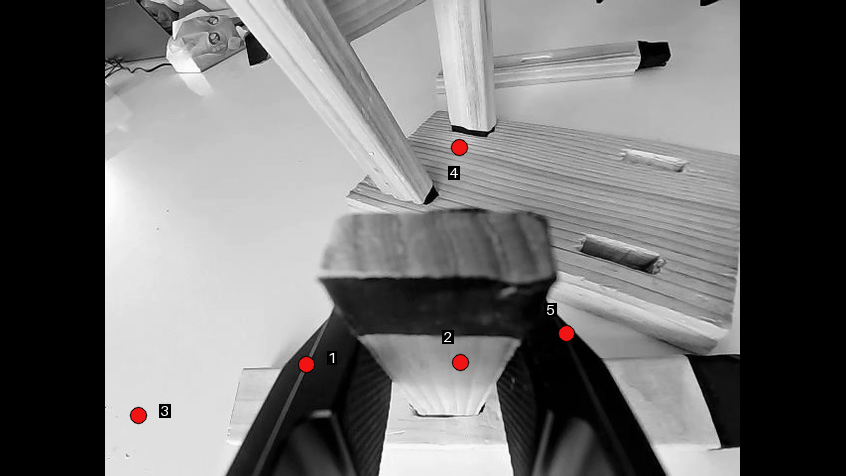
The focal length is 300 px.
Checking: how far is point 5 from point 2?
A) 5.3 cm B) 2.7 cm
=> B
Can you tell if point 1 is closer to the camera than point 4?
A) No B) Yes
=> B
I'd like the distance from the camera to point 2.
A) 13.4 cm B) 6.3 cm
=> B
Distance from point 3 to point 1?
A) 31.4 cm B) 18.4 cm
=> B
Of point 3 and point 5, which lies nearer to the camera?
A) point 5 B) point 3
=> A
